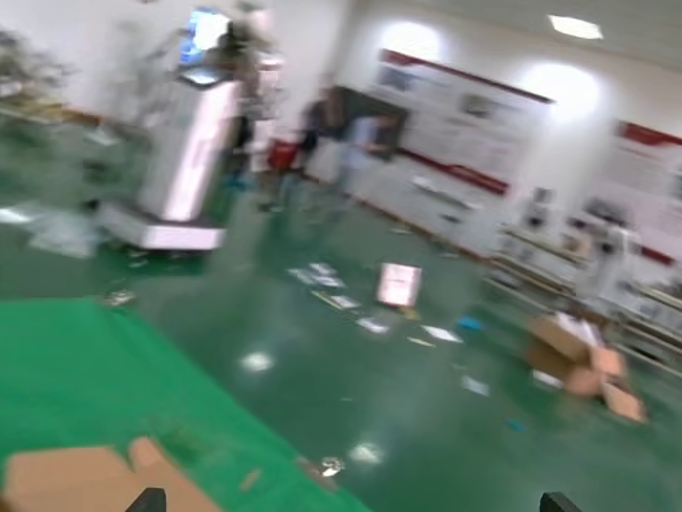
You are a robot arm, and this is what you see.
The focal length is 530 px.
For the spot at pixel (437, 492) versus the spot at pixel (657, 168), the deeper object is the spot at pixel (657, 168).
Relative to the camera, the spot at pixel (492, 232) sits at a depth of 6.31 m.
For the spot at pixel (622, 132) versus the spot at pixel (395, 307), closer to the camera is the spot at pixel (395, 307).
Along the camera's viewing axis, the spot at pixel (639, 162) is 5.70 m out.
Looking through the camera, the spot at pixel (562, 199) is about 6.01 m away.
